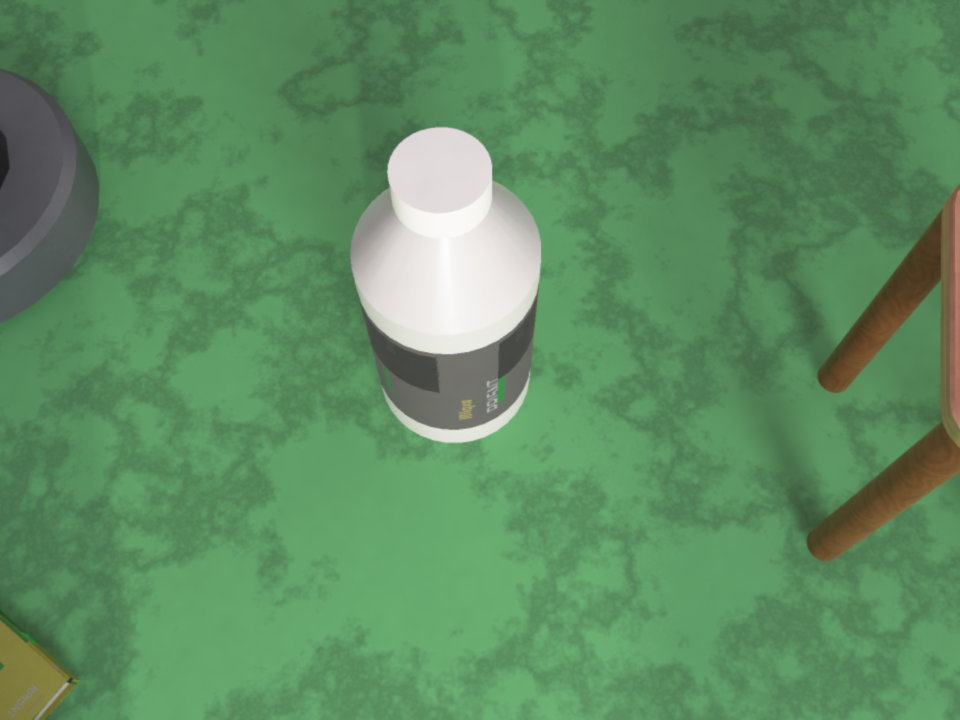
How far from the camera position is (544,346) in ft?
1.34

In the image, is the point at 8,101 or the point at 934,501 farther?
the point at 8,101

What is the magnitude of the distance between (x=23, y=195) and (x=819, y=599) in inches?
14.18

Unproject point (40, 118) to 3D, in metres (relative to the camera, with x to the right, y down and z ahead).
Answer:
(-0.192, -0.106, 0.418)

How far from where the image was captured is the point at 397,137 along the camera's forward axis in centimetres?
45.5

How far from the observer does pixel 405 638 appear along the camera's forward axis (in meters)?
0.36

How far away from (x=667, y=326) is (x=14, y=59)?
348mm

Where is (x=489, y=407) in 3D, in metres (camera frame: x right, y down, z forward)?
(0.004, 0.018, 0.364)

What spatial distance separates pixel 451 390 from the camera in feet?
1.12

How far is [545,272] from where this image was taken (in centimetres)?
42.3

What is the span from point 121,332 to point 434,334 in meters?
0.18

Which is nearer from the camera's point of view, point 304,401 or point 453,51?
point 304,401

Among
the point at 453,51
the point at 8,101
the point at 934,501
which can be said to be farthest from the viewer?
the point at 453,51

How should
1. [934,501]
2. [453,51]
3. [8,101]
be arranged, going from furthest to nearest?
[453,51] > [8,101] > [934,501]

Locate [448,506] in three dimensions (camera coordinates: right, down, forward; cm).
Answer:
(-1.2, 5.8, 37.9)

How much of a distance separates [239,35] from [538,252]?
0.843 ft

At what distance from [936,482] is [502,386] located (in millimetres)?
148

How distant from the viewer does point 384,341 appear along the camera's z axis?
0.32m

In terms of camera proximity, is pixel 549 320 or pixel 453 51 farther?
pixel 453 51

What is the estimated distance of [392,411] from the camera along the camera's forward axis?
395mm

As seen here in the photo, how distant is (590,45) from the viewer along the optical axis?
47.8cm

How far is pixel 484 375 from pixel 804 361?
6.01 inches

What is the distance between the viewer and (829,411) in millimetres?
395
